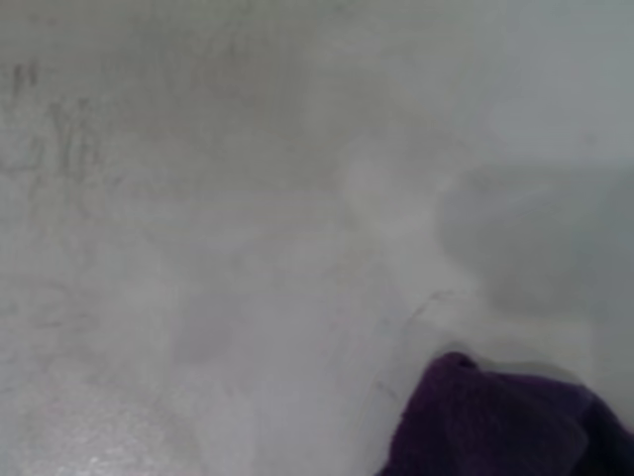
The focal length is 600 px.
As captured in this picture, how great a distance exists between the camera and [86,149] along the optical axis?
0.213 m

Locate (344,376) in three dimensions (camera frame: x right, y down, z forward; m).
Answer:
(0.007, 0.048, 0.209)

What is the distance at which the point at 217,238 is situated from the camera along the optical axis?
0.695ft

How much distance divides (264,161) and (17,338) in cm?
10.3

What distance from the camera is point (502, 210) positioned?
220 mm

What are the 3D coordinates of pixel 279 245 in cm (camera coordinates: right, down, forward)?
(-1.6, 0.2, 21.3)

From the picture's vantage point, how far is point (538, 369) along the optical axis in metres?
0.213

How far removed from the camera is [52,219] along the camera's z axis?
0.685 feet

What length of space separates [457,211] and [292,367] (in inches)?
3.20

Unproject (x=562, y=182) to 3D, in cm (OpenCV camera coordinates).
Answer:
(8.8, -2.1, 22.2)

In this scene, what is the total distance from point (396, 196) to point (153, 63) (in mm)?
100

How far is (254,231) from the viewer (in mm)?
213

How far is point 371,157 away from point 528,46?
0.241ft

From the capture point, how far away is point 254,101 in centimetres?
21.8

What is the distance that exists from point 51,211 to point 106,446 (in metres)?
0.082

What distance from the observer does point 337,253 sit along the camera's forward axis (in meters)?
0.214

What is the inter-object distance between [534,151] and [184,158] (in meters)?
0.128

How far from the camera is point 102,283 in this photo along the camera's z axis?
207mm
